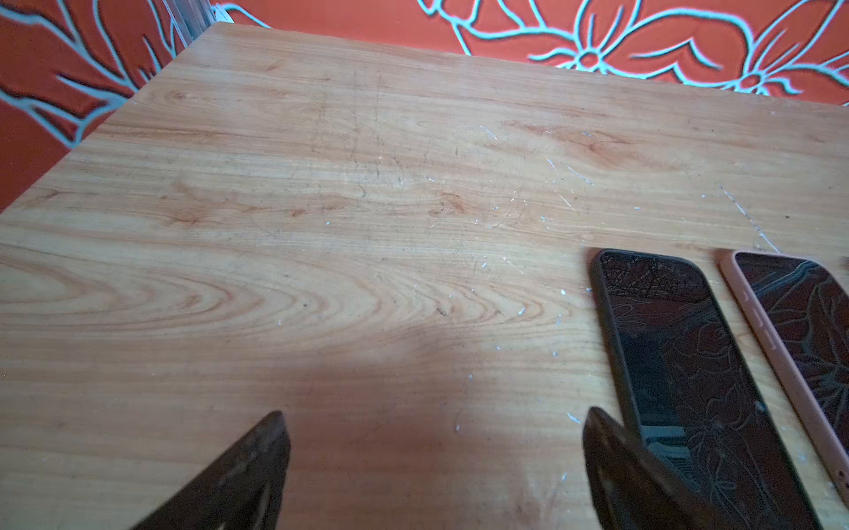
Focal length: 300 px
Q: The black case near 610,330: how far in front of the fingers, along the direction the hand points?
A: 7.5 centimetres
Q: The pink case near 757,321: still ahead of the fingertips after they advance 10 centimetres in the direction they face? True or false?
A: False
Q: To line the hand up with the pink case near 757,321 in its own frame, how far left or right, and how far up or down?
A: 20.8 centimetres to the right / 3.2 centimetres down
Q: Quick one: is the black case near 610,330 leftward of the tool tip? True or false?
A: False
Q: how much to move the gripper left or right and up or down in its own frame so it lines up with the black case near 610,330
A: 10.7 centimetres to the right / 2.8 centimetres down
